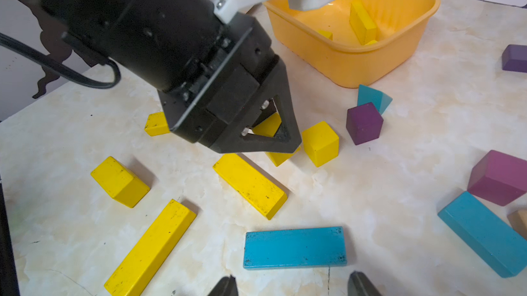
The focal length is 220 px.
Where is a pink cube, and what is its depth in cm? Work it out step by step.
Position in the image: (499, 176)
Edges: (493, 202), (508, 155)
Span in pixels = √((508 - 493)² + (202 - 155)²) = 49 px
Real span ≈ 4.1 cm
Depth = focal length · real span / span in pixels = 220 · 4.1 / 49 = 18.4 cm
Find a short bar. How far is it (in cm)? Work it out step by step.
Position in the image: (250, 184)
Edges: (240, 194), (260, 172)
Span in pixels = √((260 - 240)² + (194 - 172)²) = 30 px
Real span ≈ 3.0 cm
Depth = focal length · real span / span in pixels = 220 · 3.0 / 30 = 22.0 cm
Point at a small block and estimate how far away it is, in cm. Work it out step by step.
Position in the image: (120, 180)
Edges: (99, 165), (139, 200)
Span in pixels = √((139 - 99)² + (200 - 165)²) = 53 px
Real span ≈ 6.3 cm
Depth = focal length · real span / span in pixels = 220 · 6.3 / 53 = 26.2 cm
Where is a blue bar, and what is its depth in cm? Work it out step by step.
Position in the image: (293, 246)
Edges: (244, 251), (345, 245)
Span in pixels = √((345 - 244)² + (251 - 245)²) = 101 px
Real span ≈ 9.1 cm
Depth = focal length · real span / span in pixels = 220 · 9.1 / 101 = 19.8 cm
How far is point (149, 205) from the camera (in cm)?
25.4
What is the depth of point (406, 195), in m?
0.215
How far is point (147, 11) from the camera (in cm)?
9.5
